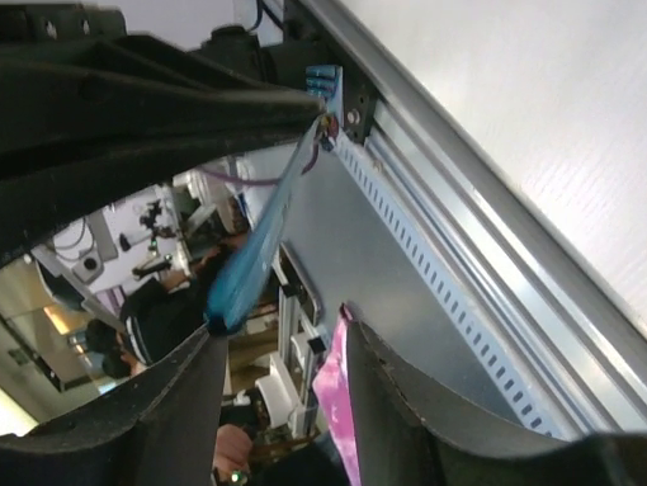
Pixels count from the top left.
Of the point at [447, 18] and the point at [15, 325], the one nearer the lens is the point at [447, 18].
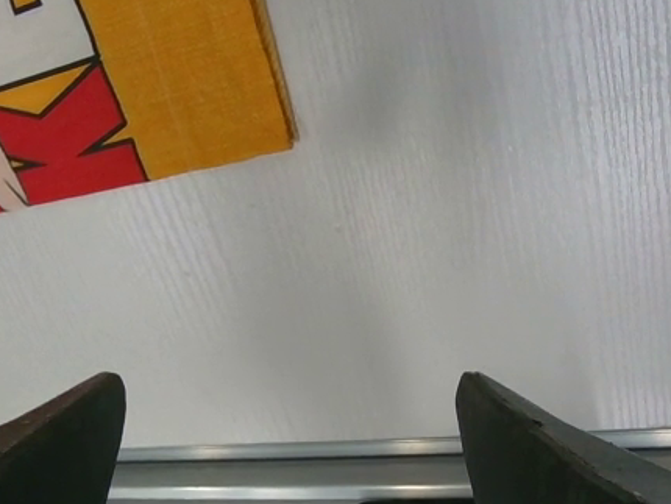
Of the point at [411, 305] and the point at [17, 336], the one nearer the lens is the point at [411, 305].
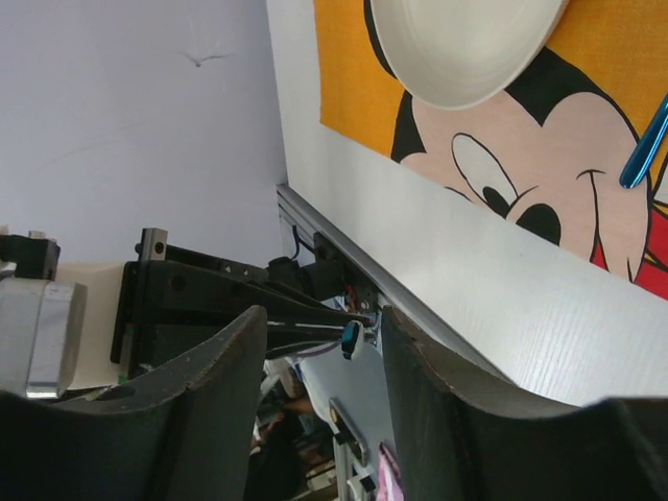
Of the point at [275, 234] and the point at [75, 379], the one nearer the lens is the point at [75, 379].
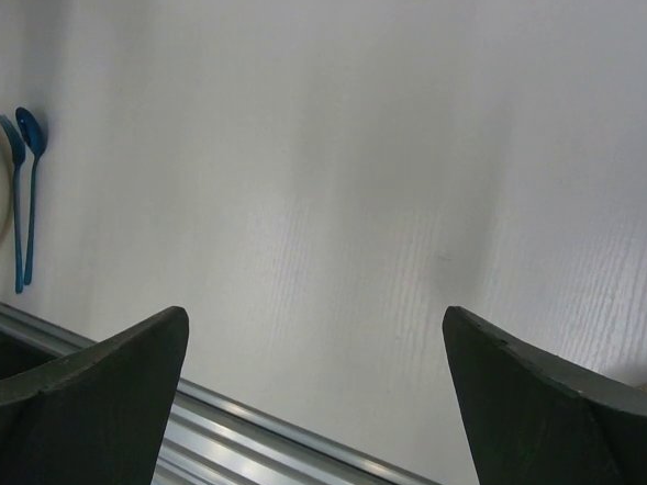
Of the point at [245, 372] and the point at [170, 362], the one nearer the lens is the point at [170, 362].
